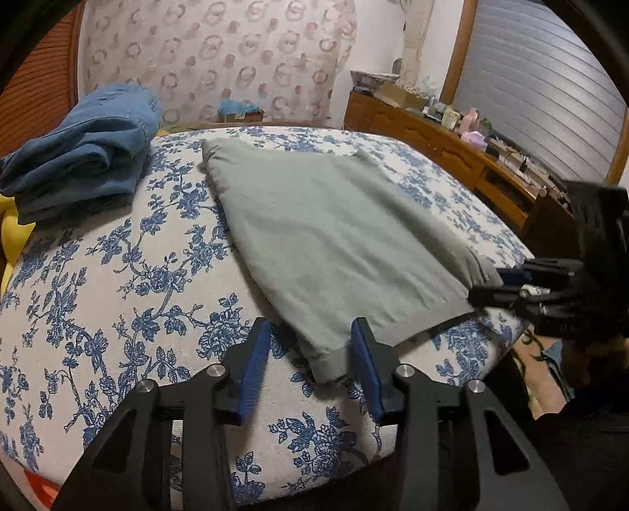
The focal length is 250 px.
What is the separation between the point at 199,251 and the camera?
0.162 metres

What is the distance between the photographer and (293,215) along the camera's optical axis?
0.184 m

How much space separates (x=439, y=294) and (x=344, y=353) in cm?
9.4

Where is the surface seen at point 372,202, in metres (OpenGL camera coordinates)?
(0.056, 0.051, -0.227)

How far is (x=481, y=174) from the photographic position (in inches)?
41.69

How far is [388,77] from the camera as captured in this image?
1.626 metres

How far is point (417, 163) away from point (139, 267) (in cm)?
44.9

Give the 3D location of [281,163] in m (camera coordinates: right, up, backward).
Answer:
(-0.035, 0.098, -0.248)

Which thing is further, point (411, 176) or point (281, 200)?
point (411, 176)

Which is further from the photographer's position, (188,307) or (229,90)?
(229,90)

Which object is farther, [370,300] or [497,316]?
[497,316]

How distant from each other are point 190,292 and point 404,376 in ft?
0.415

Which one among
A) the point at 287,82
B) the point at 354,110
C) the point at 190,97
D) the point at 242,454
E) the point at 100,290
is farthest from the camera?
the point at 354,110

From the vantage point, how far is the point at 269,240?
165 mm

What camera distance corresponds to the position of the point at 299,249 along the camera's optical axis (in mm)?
163

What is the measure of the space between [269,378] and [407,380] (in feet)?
0.234

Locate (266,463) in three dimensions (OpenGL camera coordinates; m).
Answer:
(-0.021, -0.092, -0.078)

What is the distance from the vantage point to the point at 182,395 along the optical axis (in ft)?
0.209

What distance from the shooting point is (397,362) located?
82 millimetres

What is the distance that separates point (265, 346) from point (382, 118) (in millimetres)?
2003

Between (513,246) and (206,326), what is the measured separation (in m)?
0.385

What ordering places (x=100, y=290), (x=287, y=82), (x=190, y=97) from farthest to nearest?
1. (x=287, y=82)
2. (x=190, y=97)
3. (x=100, y=290)

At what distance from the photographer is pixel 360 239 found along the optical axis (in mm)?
181
